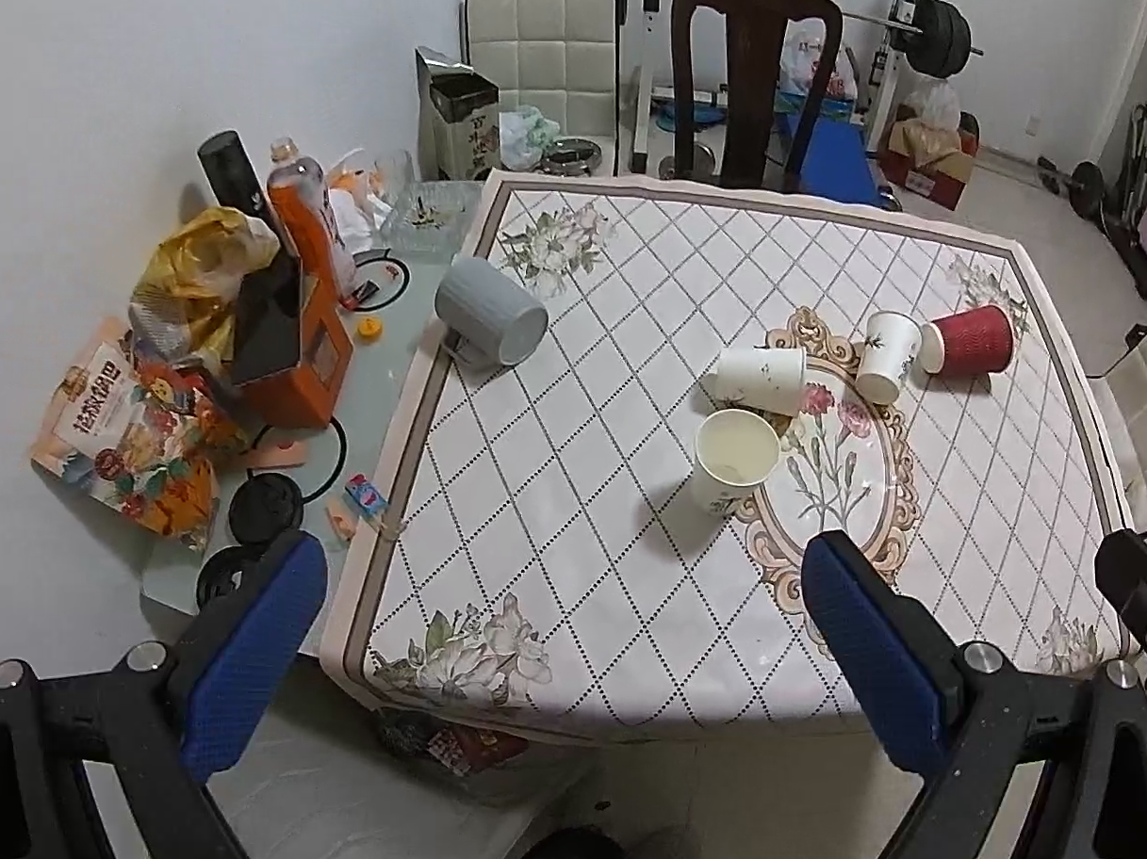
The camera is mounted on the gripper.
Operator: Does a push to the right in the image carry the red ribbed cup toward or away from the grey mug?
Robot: Away from.
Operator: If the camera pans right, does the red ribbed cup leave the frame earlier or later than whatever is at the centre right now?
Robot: Later.
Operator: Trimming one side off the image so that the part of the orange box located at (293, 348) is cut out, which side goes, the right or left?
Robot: Left.
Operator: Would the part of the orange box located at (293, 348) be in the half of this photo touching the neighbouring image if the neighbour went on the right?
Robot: No.
